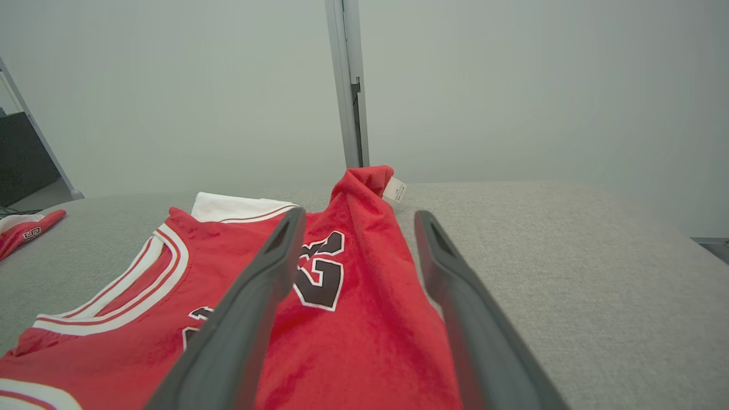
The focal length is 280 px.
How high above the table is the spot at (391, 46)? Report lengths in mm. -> It's 196 mm up.
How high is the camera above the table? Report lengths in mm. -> It's 189 mm up.
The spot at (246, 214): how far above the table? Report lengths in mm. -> Its height is 16 mm.
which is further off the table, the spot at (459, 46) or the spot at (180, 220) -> It's the spot at (459, 46).
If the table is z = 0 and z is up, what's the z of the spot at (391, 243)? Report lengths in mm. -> Its height is 46 mm.
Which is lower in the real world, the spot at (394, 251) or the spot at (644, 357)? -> It's the spot at (644, 357).
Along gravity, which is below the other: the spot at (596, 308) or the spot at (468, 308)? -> It's the spot at (596, 308).
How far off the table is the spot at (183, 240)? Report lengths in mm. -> It's 17 mm up.
